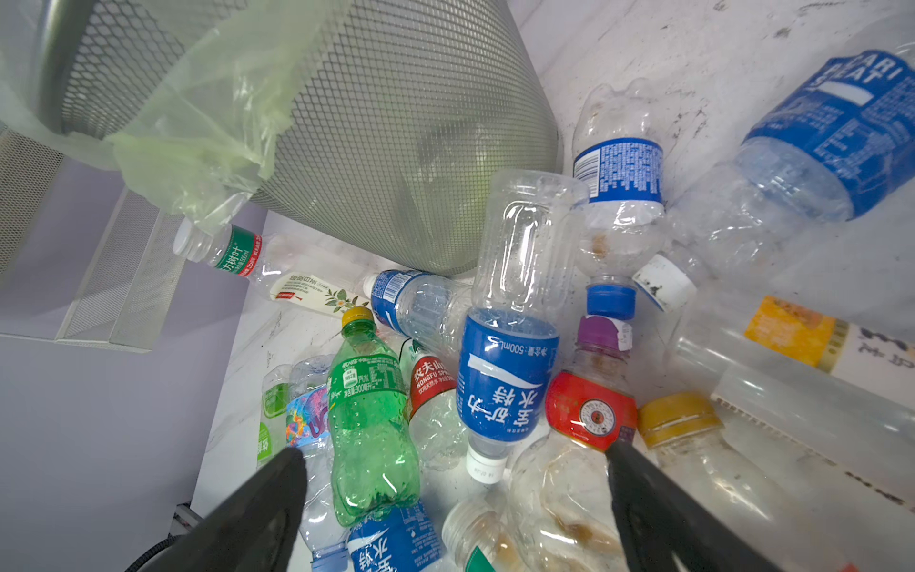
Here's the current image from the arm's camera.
<question>Cropping steadily from the right border, which object starts losing pixels first: the blue-labelled bottle at column 535, row 207 or the green bottle at column 376, row 459?
a: the green bottle b: the blue-labelled bottle</question>
<answer>b</answer>
<question>If I nudge the green bottle at column 376, row 459 horizontally to decrease its separation from the gripper, does it move right or left?
a: right b: left</question>
<answer>a</answer>
